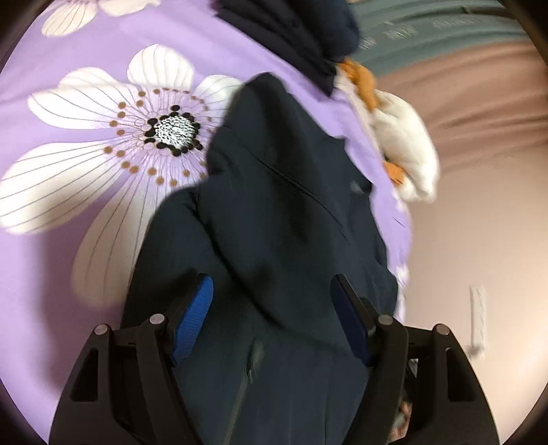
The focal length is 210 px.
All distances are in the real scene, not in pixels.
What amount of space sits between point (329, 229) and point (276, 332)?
0.10 meters

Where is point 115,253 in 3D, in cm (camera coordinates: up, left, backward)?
(-1.6, 8.6, -9.0)

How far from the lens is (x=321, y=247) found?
0.16 meters

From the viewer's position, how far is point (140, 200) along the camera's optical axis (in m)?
0.10

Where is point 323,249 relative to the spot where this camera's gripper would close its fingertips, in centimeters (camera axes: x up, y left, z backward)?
(1.5, -3.9, -3.1)

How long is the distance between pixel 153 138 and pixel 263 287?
0.13 m

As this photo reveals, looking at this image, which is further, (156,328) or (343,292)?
(343,292)

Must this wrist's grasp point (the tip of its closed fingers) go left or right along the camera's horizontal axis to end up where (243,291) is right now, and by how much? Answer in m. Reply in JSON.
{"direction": "left", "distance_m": 0.022}

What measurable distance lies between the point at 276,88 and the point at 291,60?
0.533 ft

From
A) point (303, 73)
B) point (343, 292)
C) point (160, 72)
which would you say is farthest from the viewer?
point (303, 73)

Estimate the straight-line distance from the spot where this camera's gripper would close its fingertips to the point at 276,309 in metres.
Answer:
0.04

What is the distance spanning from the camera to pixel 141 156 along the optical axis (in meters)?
0.11

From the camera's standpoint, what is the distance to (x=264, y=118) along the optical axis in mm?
187

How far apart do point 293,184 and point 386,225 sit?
1.746 ft

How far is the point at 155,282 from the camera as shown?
4.13 inches

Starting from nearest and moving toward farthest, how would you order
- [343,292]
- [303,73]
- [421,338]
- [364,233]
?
[421,338] < [343,292] < [303,73] < [364,233]

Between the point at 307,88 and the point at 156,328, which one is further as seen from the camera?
the point at 307,88

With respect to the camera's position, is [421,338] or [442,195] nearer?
[421,338]

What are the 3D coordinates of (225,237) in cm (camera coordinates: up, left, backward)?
(-0.9, 3.2, -14.0)

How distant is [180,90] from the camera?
0.14 meters

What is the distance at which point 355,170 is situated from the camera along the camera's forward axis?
39.7cm

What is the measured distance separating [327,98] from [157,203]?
39.1 cm

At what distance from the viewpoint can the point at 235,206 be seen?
0.482 ft

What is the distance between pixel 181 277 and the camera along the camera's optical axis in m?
0.12

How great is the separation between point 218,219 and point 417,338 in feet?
0.43

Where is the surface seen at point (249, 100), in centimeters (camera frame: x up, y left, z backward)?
(12.5, 2.4, -18.5)

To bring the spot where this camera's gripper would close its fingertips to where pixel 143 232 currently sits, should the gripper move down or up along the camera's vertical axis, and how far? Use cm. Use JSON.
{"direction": "up", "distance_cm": 3.0}
